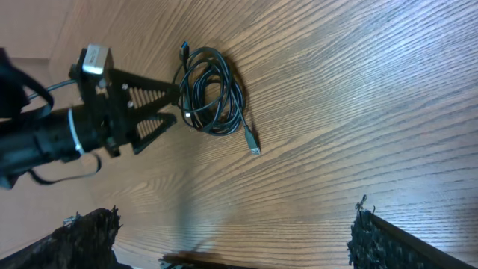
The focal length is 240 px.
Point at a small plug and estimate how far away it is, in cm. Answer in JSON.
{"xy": [251, 140], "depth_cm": 35.5}
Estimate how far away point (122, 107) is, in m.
0.254
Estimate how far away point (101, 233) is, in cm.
8.4
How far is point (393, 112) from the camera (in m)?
0.245
